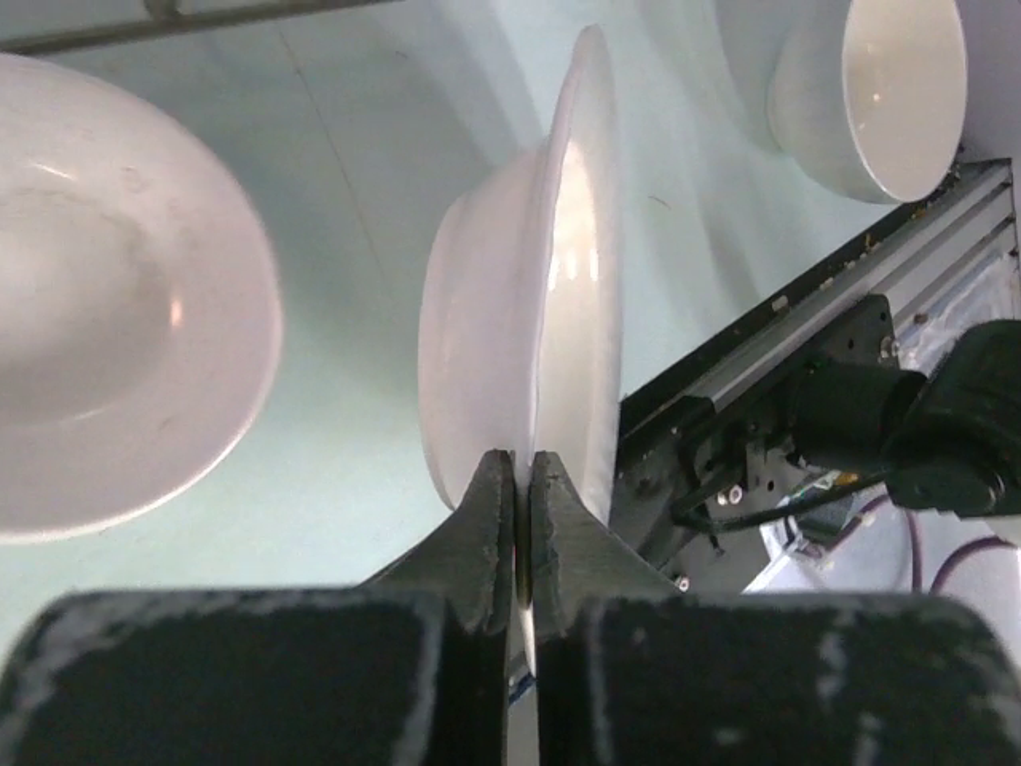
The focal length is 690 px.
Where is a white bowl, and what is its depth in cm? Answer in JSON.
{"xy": [69, 331], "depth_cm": 19.5}
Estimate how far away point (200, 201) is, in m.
0.182
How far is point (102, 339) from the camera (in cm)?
19.9
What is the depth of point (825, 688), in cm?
3.0
